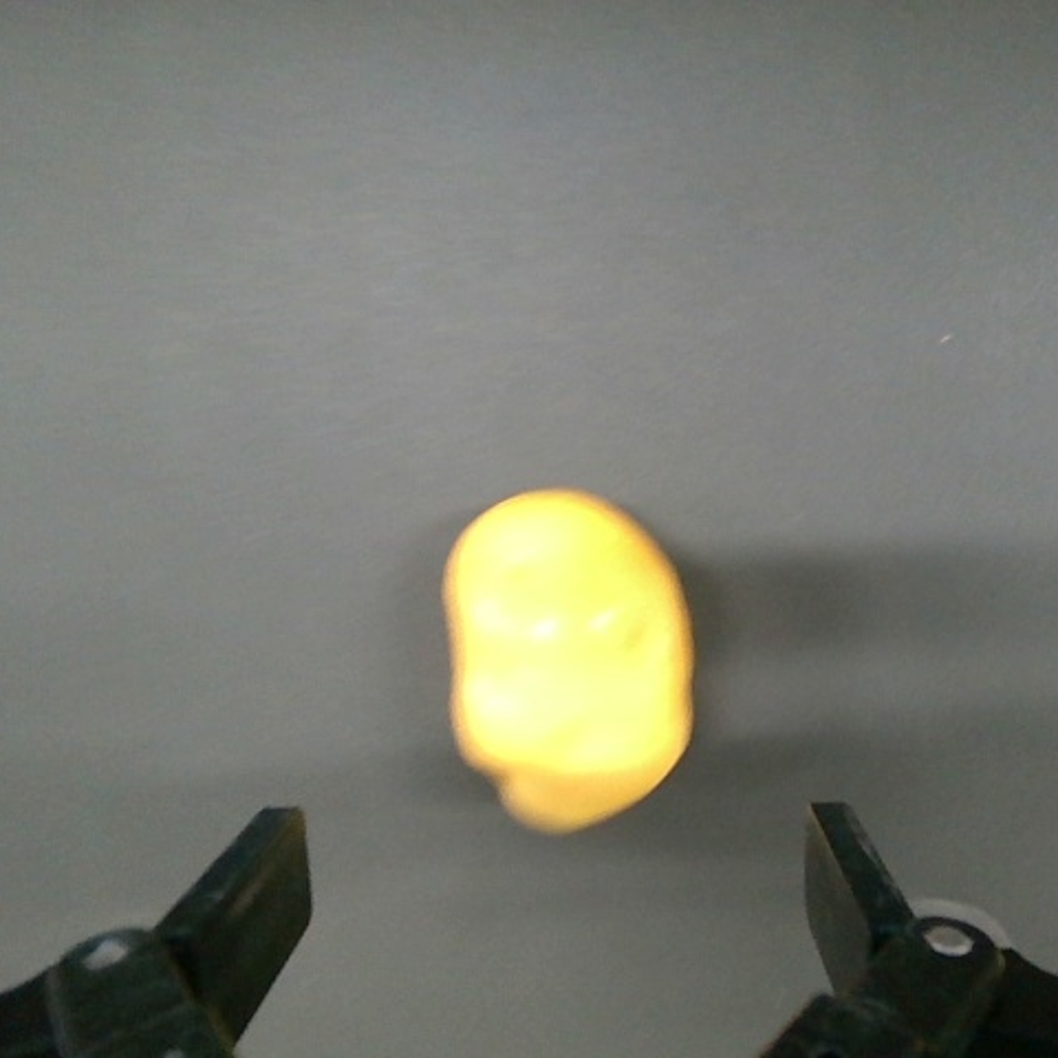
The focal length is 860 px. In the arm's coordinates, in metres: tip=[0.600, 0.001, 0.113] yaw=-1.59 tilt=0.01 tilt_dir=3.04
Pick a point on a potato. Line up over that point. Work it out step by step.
Potato: at (569, 660)
Going straight down, the gripper lands at: (574, 752)
Error right in the image ≈ 0.000 m
Error up in the image ≈ 0.025 m
Image right, in the arm's axes = (cos(yaw), sin(yaw)) = (cos(-1.59), sin(-1.59)) = (-0.019, -1.000)
Image up, in the arm's axes = (-sin(yaw), cos(yaw)) = (1.000, -0.019)
Move = error right × image right + error up × image up = 0.000 × (-0.019, -1.000) + 0.025 × (1.000, -0.019) = (0.025, 0.000) m
Target = tip + move = (0.600, 0.001) + (0.025, 0.000) = (0.625, 0.001) m
Length of the move = √(0.025² + 0.000²) = 0.025 m
Lined up before moving (within 0.02 m)? 0.025 ≥ 0.02, so no
